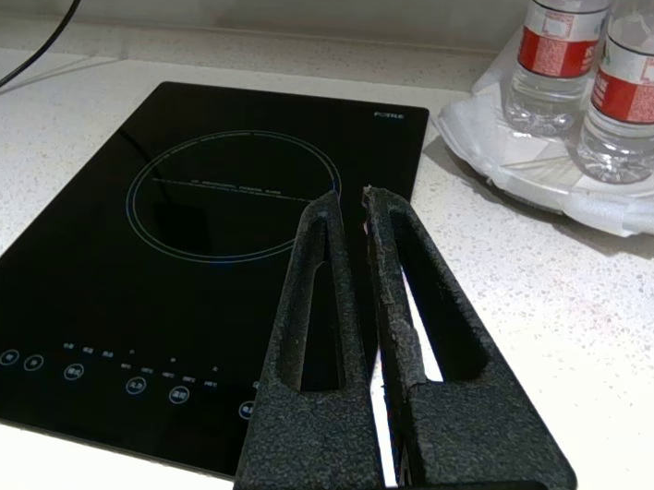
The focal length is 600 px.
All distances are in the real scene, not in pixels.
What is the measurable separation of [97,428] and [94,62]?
0.527 m

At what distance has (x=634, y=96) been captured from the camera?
0.438 m

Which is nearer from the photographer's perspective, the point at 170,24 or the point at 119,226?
the point at 119,226

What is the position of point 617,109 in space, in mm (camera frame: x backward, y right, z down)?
(-451, 221, -103)

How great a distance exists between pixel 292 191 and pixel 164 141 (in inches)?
6.27

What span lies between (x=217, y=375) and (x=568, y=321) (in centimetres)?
24.8

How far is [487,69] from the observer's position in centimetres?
61.2

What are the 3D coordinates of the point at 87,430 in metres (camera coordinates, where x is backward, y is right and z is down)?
(-0.362, -0.146, 0.113)

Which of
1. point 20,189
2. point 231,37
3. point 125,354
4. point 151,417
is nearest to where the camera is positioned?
point 151,417

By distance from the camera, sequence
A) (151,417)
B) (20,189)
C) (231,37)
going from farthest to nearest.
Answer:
(231,37), (20,189), (151,417)

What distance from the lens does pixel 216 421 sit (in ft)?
1.201

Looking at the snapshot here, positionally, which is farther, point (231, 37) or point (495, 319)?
point (231, 37)

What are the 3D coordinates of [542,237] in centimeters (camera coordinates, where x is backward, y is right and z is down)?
(-49.0, 17.7, -0.6)

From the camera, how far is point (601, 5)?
46.8 cm

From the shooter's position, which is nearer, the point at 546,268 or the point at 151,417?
the point at 151,417

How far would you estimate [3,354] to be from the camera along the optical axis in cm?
40.5

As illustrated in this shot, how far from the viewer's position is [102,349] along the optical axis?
1.332 feet

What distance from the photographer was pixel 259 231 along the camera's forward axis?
491 millimetres

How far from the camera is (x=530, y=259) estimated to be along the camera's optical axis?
471 mm

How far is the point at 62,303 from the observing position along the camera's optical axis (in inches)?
17.24

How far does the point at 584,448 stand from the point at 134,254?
1.140 feet

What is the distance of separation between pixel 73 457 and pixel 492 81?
49.5 cm

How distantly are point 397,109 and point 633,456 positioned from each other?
39.9cm
